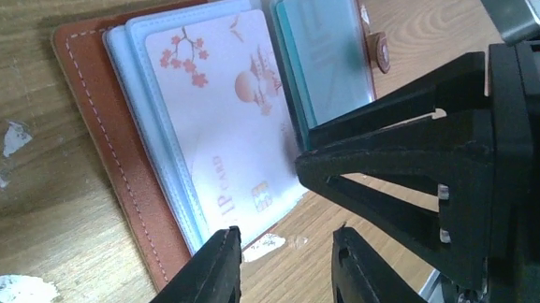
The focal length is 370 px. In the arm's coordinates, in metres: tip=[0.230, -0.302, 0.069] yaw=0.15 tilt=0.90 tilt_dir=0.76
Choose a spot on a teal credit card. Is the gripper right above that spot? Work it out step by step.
Teal credit card: at (320, 34)
Spot straight below the gripper: (184, 219)
Gap right in the picture ~ 0.072 m
Gap up in the picture ~ 0.077 m
Picture right, in the arm's axes = (cos(yaw), sin(yaw)) = (cos(0.15), sin(0.15)) = (0.989, 0.149)
Picture up, in the arm's axes = (-sin(yaw), cos(yaw)) = (-0.149, 0.989)
Move = gap right * picture right + gap up * picture up = 0.072 * (0.989, 0.149) + 0.077 * (-0.149, 0.989) = (0.060, 0.087) m
Goal = tip + move = (0.230, -0.302) + (0.060, 0.087) = (0.290, -0.215) m
Length of the move = sqrt(0.060**2 + 0.087**2) = 0.106 m
Lined up (within 0.02 m)? 0.106 >= 0.02, so no
